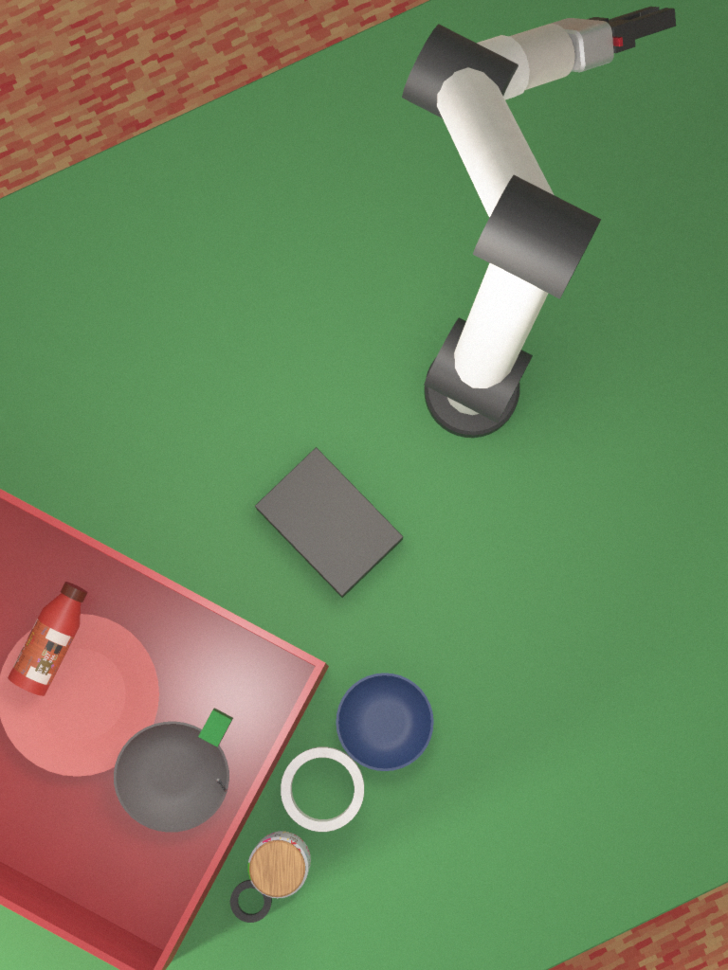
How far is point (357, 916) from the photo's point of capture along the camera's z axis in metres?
2.48

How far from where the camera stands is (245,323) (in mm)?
2553

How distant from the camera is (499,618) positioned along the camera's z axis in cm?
251.4

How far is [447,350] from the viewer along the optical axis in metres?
2.34

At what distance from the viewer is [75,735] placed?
2493 millimetres

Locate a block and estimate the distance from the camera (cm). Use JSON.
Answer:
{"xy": [215, 727], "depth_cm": 241.9}

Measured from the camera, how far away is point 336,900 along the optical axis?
247.9 centimetres

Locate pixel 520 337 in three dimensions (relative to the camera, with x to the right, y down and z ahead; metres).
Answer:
(0.167, -0.157, 2.200)

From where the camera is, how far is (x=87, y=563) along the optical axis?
2519 millimetres

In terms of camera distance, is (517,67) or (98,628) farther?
(98,628)

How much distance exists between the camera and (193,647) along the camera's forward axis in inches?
98.74

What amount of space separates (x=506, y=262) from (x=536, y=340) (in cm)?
55.5

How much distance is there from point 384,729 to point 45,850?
43.3 centimetres

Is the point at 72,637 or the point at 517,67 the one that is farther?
the point at 72,637

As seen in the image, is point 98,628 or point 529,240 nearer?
point 529,240

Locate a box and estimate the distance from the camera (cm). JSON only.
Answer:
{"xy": [329, 522], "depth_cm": 247.6}

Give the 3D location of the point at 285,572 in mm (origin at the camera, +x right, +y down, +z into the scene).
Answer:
(-95, 107, 2520)

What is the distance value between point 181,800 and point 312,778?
160 mm

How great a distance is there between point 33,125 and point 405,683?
1.36 meters
